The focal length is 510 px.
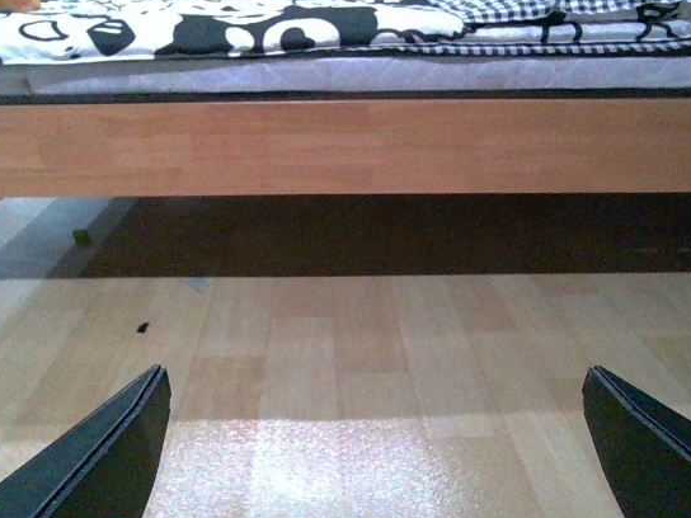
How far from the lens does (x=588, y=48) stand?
0.86 m

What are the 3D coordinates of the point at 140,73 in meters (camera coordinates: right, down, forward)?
(-0.339, -0.308, 0.831)

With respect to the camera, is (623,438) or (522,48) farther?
(522,48)

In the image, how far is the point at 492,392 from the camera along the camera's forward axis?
837 mm

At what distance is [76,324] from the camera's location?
976 mm

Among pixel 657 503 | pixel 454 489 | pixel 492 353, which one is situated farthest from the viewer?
pixel 492 353

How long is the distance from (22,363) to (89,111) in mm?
461

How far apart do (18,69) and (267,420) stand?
706mm

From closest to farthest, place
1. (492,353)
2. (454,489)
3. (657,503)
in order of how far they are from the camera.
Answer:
1. (657,503)
2. (454,489)
3. (492,353)

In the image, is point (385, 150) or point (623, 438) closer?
point (623, 438)

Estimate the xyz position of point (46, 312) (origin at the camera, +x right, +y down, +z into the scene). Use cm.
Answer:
(-61.1, 11.0, 100.6)

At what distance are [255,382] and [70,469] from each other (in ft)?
2.65

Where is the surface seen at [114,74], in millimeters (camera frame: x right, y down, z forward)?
(-382, -306, 829)

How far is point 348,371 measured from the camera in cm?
88.0

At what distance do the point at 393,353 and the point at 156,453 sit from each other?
33.35 inches

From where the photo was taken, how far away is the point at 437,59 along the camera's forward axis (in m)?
0.85

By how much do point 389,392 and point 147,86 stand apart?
2.129ft

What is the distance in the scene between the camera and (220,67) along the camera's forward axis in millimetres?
832

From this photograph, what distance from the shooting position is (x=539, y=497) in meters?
0.65

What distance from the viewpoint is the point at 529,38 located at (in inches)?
33.37

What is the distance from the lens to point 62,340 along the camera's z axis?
0.93 m

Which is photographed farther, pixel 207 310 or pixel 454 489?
pixel 207 310

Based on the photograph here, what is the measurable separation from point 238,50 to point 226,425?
598 millimetres
